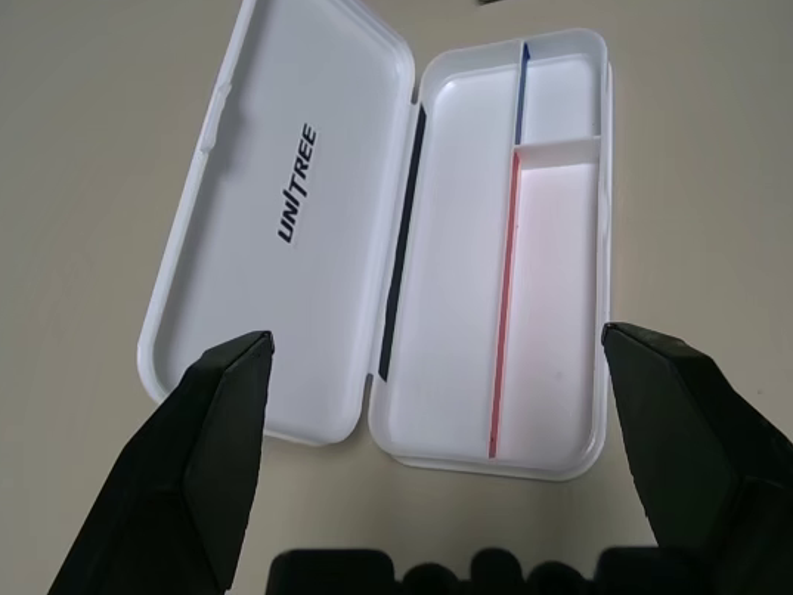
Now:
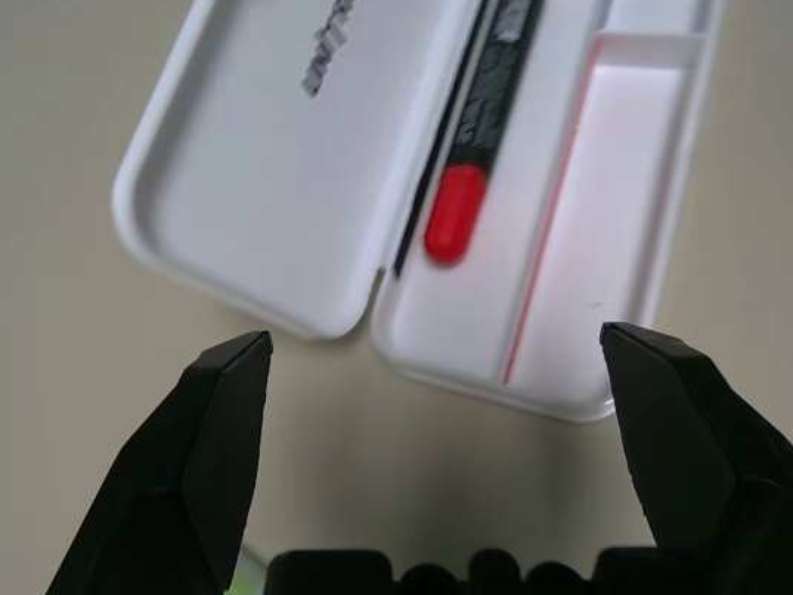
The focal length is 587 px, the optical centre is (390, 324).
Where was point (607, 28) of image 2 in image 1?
[523, 142]
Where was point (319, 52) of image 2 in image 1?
[287, 206]
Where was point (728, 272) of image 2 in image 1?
[664, 326]
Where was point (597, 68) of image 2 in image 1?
[522, 173]
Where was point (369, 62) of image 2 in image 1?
[331, 206]
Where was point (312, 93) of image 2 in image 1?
[286, 241]
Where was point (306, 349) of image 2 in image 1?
[313, 456]
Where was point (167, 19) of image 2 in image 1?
[158, 193]
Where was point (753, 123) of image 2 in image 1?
[658, 198]
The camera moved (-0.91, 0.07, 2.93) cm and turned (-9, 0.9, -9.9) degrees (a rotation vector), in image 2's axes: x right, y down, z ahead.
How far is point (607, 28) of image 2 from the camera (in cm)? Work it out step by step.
Same point in image 1: (523, 142)
Lens distortion: small
With the camera's turn undone = (523, 142) rotated by (9, -0.9, 9.9) degrees = (560, 63)
Parallax in x = 560 - 607 = -47 px
Pixels from centre = 560 - 390 = 170 px
Depth = (focal length * move right - pixels from centre * move ahead) / parallax = (587 * (-0.91) - 170 * 2.93) / (-47) = (-534.17 - 498.1) / (-47) = -1032.27 / (-47) = 22.0 cm
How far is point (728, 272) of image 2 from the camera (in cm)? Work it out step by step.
Same point in image 1: (664, 326)
Lens distortion: small
With the camera's turn undone = (664, 326) rotated by (9, -0.9, 9.9) degrees = (658, 280)
Parallax in x = 658 - 728 = -70 px
Pixels from centre = 658 - 390 = 268 px
Depth = (focal length * move right - pixels from centre * move ahead) / parallax = (587 * (-0.91) - 268 * 2.93) / (-70) = (-534.17 - 785.24) / (-70) = -1319.41 / (-70) = 18.8 cm
